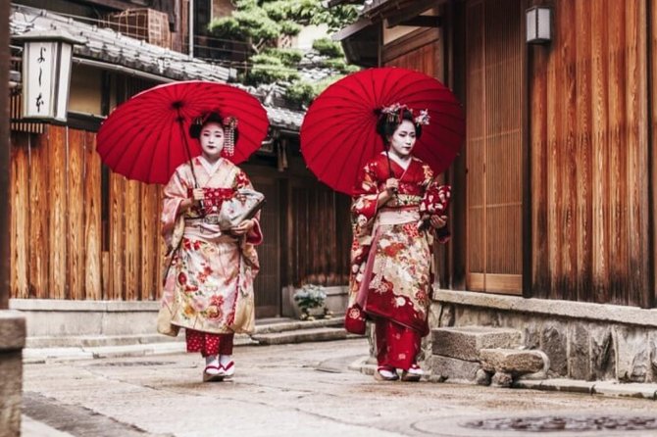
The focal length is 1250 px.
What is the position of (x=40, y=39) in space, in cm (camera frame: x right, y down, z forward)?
(-354, -220, 1533)

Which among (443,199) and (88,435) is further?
(443,199)

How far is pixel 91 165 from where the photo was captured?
18.0 metres

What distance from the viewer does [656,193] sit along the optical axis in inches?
355

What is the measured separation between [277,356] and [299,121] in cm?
756

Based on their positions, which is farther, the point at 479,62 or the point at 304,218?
the point at 304,218

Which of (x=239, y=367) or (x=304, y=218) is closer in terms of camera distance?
(x=239, y=367)

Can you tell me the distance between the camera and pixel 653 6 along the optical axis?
9125mm

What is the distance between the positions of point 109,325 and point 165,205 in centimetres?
785

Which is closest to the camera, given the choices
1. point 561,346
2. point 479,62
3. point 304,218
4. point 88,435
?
point 88,435

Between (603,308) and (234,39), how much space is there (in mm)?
17961

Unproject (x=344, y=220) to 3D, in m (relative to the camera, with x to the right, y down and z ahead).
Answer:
(0.33, 0.05, 25.56)

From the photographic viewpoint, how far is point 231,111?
11.2 meters

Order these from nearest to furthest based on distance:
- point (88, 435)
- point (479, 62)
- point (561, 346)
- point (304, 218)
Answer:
point (88, 435) → point (561, 346) → point (479, 62) → point (304, 218)

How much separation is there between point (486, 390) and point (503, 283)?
1.97 metres

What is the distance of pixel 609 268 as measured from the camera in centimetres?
955

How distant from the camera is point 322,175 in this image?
1150 centimetres

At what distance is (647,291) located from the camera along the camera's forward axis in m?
9.02

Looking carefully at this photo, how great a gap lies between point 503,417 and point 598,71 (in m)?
3.62

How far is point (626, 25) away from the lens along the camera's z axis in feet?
30.9

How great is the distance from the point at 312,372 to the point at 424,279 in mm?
2614

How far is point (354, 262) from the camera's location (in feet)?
36.3

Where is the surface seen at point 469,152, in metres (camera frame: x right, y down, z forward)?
(1.39, -0.65, 12.29)
